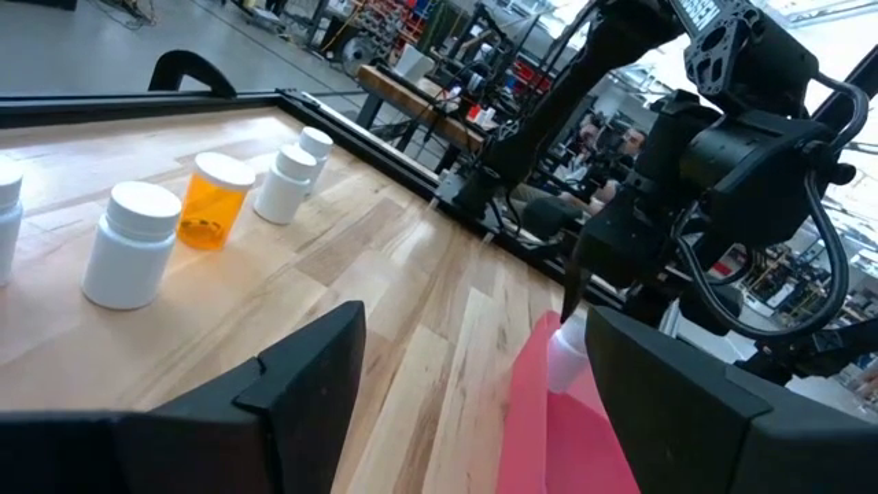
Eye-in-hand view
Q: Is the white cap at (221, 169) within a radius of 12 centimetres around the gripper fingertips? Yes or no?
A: No.
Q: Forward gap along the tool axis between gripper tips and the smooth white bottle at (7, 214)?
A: 11.3 centimetres.
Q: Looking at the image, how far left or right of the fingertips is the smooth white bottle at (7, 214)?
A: 22.5 centimetres to the left.
